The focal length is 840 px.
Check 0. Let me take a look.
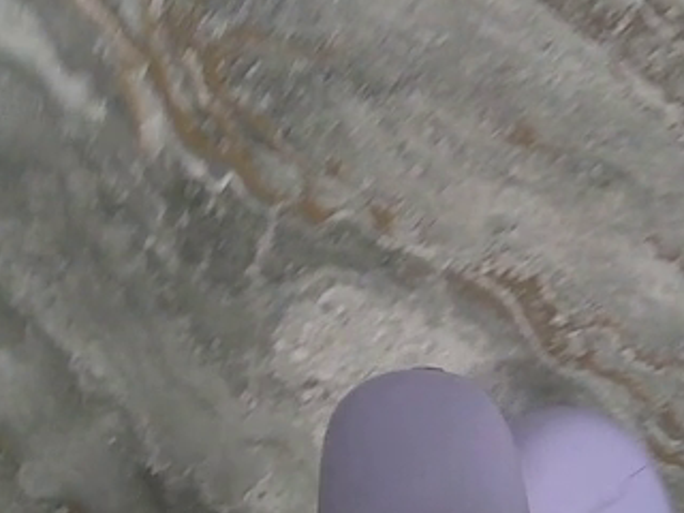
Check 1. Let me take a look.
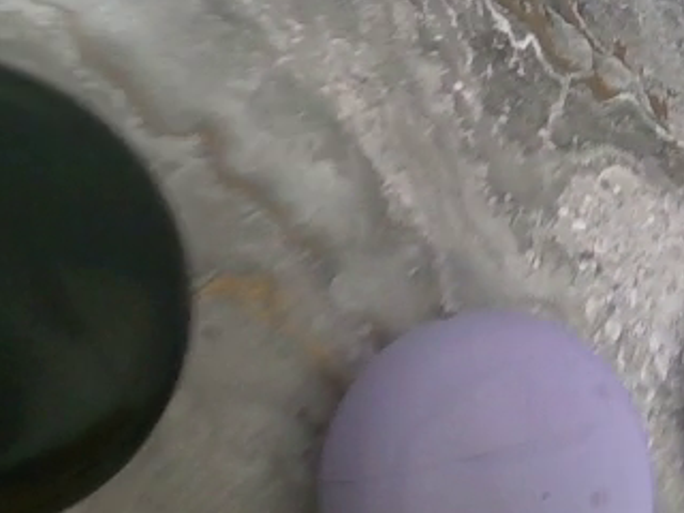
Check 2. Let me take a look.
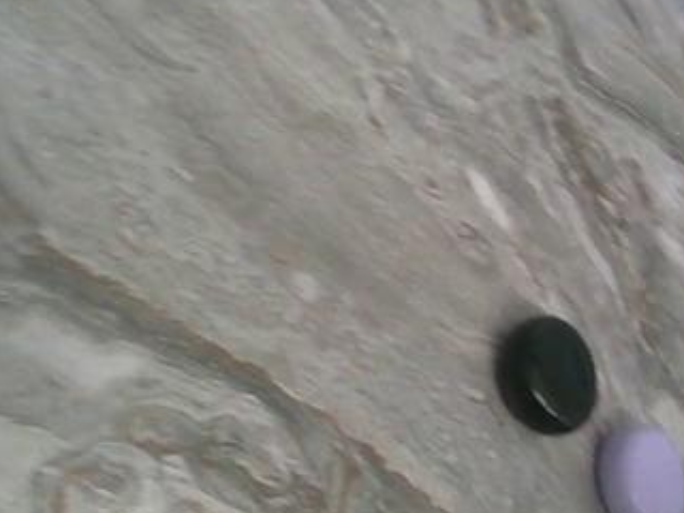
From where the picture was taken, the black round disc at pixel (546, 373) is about 12.5 inches away.
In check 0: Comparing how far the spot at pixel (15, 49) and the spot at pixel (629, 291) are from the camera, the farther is the spot at pixel (629, 291).
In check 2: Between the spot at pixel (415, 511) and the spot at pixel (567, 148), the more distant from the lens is the spot at pixel (567, 148).
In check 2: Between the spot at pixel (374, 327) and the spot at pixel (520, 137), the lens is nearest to the spot at pixel (374, 327).
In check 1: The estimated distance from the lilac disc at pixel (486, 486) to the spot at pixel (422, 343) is 0.8 inches.
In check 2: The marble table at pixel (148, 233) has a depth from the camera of 9.8 inches.
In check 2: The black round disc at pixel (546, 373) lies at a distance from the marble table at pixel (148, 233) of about 6.3 inches.
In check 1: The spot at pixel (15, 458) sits 3.2 inches from the camera.
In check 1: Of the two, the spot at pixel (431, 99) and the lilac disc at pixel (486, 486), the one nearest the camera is the lilac disc at pixel (486, 486).
